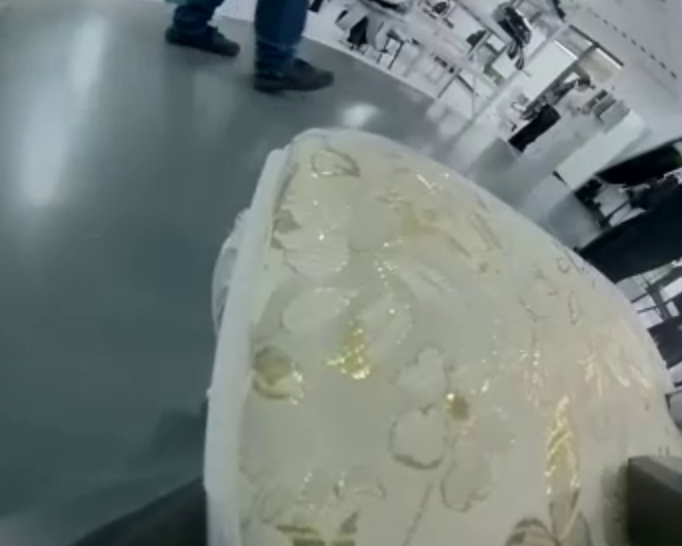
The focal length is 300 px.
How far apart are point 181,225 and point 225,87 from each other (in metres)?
0.639

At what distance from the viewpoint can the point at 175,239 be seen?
1.914 ft

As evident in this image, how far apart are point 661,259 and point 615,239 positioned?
207 mm

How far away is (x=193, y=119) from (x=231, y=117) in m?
0.115

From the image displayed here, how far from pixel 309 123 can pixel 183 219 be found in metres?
0.627

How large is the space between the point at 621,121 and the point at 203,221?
579.5 centimetres

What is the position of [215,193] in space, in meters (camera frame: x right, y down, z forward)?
(-0.281, -0.177, 0.692)

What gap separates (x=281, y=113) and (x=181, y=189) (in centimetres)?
51.5

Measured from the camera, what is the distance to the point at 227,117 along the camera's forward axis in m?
0.882

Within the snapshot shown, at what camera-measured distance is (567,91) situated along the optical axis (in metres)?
3.978

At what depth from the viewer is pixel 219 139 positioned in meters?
0.807

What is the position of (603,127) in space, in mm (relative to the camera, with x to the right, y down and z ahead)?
(3957, -2639, 3538)

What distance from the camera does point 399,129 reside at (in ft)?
4.668

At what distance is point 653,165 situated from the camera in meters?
0.681

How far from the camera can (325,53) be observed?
1.643 m

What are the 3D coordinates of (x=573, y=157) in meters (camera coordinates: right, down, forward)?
(3.680, -2.158, 4.001)

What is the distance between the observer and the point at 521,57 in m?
1.933

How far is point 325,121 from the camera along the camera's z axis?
1114 millimetres
